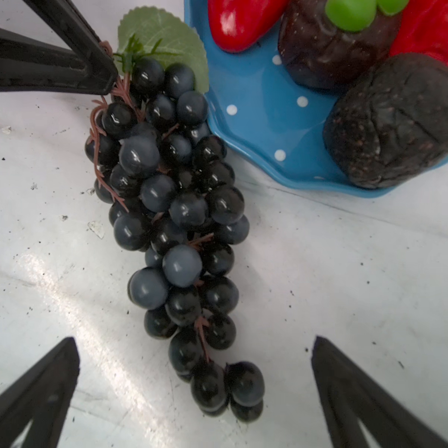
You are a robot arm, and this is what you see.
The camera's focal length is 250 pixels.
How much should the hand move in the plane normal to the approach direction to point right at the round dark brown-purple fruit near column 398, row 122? 9.0 cm to the right; 7.2 cm up
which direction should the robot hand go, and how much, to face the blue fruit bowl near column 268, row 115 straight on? 4.9 cm to the right; 6.8 cm up
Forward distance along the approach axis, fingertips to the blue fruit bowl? 11.7 cm
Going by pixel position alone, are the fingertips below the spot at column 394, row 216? yes
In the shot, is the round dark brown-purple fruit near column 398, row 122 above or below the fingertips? above
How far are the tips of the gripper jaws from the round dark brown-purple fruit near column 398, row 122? 12.8 cm
